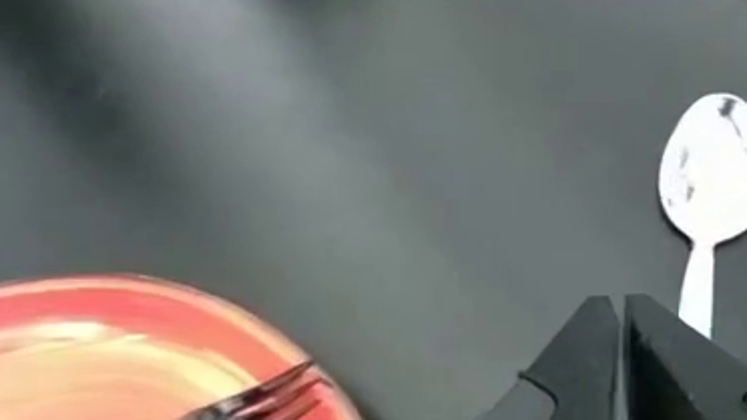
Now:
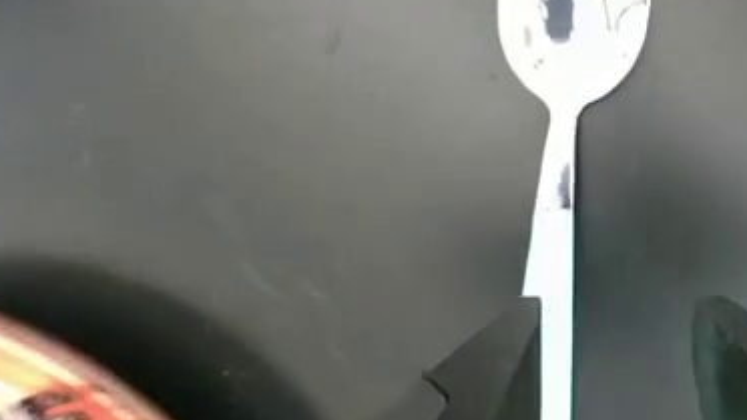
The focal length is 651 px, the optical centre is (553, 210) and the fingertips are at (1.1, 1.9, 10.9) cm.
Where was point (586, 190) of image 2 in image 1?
[717, 303]
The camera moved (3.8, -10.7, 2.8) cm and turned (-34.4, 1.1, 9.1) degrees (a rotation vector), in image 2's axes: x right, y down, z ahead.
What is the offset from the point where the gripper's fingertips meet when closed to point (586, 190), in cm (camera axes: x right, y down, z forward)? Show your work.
Same point in image 1: (717, 303)
Lens distortion: small
Corrected for the turn = (717, 303) rotated by (34.4, -1.1, -9.1) degrees = (702, -140)
Shift in y = -140 - 190 = -330 px
Pixels from centre = -140 - 210 = -350 px
Depth = (focal length * move down - pixels from centre * move ahead) / shift = (651 * (-10.7) - (-350) * 2.8) / (-330) = (-6965.7 - (-980)) / (-330) = -5985.7 / (-330) = 18.1 cm
Right of the camera = (x - centre x) * depth / focal length = (586 - 553) * 18.1 / 651 = 0.9 cm
Down from the camera = (y - centre y) * depth / focal length = (190 - 210) * 18.1 / 651 = -0.6 cm
Offset = (right, down, depth) - fingertips = (0.9, -0.6, 18.1) - (1.1, 1.9, 10.9) = (-0.2, -2.5, 7.2) cm
Between the fingers? no
